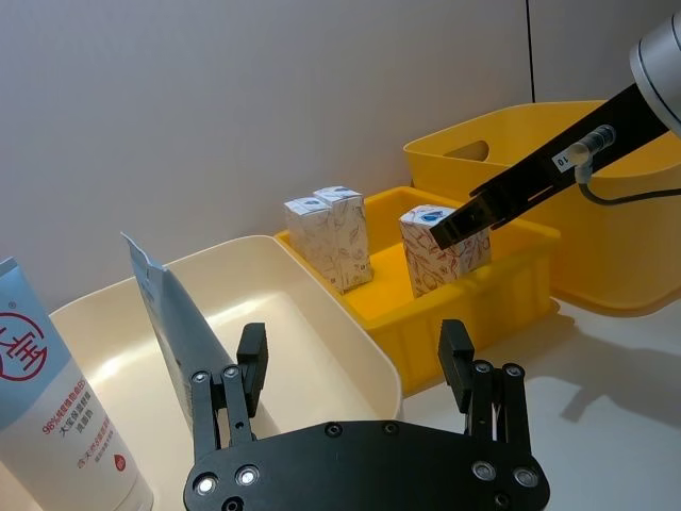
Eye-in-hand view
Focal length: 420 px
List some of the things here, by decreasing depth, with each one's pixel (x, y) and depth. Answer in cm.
- small patterned box: [346, 204]; 42.1 cm
- small patterned box: [309, 220]; 40.7 cm
- cream plastic bin: [322, 366]; 35.8 cm
- small patterned box: [430, 267]; 33.2 cm
- small yellow bin: [494, 301]; 30.8 cm
- small yellow bin: [621, 259]; 29.9 cm
- white blue bottle: [57, 440]; 21.9 cm
- light blue tube: [188, 345]; 18.6 cm

